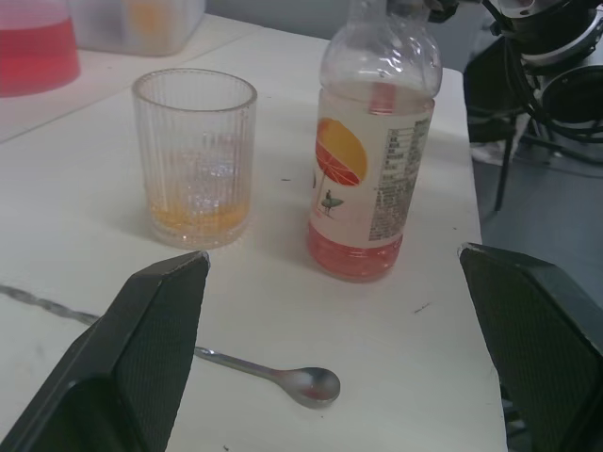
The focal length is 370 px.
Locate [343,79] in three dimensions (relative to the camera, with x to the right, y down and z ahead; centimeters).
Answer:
(2.0, -6.8, 17.3)

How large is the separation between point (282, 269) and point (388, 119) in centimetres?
11.5

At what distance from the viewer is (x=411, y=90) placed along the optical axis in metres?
0.170

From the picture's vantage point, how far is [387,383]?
0.611ft

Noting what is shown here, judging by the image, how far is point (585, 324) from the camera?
0.061 m

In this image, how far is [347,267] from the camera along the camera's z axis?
0.749ft

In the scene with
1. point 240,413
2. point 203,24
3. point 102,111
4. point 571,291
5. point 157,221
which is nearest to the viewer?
point 571,291

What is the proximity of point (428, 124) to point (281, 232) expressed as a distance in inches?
4.97

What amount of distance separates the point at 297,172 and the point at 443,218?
13.0 centimetres

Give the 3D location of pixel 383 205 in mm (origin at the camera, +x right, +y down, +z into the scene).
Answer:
(44, -11, 201)

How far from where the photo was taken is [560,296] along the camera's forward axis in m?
0.067

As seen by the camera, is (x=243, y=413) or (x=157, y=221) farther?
(x=157, y=221)

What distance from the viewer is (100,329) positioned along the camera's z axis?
0.204 ft

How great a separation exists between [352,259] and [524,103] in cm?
24.7

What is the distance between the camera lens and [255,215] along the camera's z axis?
0.280m

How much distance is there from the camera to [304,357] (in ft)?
0.632

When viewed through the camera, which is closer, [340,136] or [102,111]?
[340,136]

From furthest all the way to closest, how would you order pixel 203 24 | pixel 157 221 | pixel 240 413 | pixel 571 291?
1. pixel 203 24
2. pixel 157 221
3. pixel 240 413
4. pixel 571 291

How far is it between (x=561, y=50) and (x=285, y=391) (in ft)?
1.040

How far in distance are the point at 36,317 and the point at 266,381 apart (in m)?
0.124

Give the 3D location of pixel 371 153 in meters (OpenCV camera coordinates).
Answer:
(0.035, -0.036, 0.186)

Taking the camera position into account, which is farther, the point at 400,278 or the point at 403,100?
the point at 400,278

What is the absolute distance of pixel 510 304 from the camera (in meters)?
0.078
